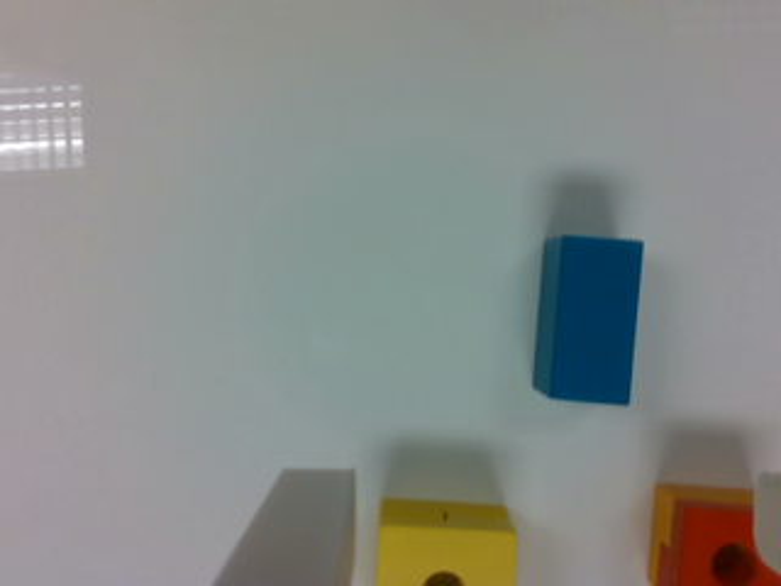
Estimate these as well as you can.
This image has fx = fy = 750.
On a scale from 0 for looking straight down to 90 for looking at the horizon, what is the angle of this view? About 3°.
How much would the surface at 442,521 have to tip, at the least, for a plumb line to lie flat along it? About 1°.
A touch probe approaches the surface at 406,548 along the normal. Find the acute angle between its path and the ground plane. About 87°.
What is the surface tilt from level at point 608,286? About 1°.
